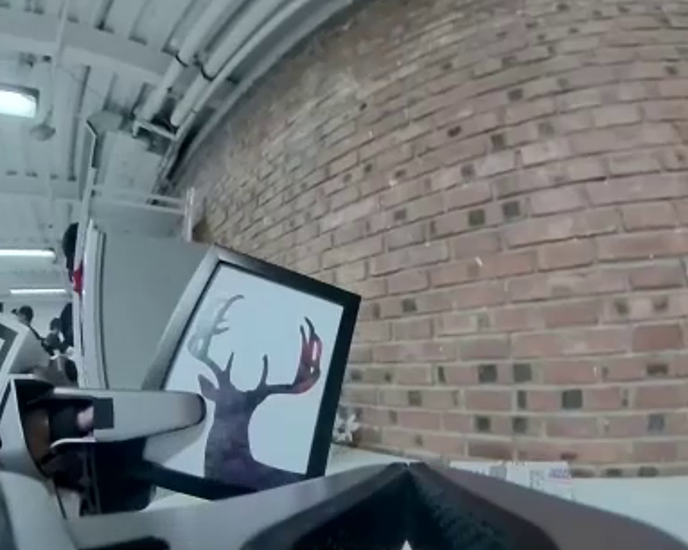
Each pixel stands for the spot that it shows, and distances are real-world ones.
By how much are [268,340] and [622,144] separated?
2.350ft

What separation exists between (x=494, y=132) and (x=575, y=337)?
505 millimetres

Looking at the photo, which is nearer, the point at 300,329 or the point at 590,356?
the point at 300,329

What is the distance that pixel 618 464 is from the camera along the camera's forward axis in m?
0.266

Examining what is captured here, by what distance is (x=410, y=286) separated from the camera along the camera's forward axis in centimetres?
66.3

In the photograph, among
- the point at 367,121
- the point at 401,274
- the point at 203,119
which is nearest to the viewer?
the point at 401,274

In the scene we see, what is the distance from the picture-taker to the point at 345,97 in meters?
0.930

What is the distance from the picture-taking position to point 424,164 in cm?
67.8

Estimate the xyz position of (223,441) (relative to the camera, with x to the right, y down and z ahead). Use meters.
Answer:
(-0.096, 0.118, 0.177)

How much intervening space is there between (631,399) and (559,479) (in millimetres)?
214

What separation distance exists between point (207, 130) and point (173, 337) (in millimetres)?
2253

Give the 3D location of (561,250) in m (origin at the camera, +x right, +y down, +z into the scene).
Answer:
(0.424, -0.068, 0.433)

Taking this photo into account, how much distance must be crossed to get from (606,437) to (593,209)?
470mm

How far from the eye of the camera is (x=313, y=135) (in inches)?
40.04

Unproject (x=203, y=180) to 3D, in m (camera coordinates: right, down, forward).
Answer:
(-0.949, -0.647, 1.806)

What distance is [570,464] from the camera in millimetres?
335

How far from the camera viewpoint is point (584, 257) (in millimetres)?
399

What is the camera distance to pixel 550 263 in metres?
0.445

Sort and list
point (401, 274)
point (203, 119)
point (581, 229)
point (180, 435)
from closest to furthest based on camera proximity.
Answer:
1. point (180, 435)
2. point (581, 229)
3. point (401, 274)
4. point (203, 119)

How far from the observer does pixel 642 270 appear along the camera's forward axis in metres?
0.317

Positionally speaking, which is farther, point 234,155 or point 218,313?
point 234,155

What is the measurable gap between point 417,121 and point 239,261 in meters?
0.687

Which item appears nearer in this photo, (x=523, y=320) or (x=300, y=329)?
(x=300, y=329)
